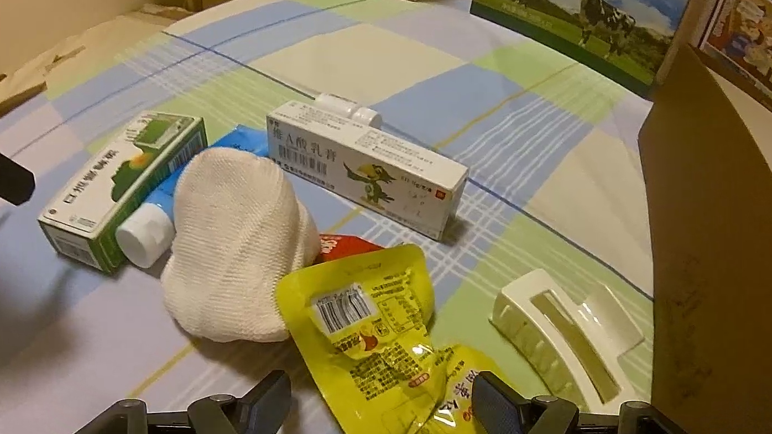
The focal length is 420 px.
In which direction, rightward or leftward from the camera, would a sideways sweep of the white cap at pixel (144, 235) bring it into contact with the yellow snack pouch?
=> Rightward.
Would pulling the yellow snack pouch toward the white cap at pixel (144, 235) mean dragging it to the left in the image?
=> Yes.
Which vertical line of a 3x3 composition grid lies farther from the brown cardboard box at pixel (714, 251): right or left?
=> Left.
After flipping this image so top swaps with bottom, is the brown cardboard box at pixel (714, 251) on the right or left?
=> Right.
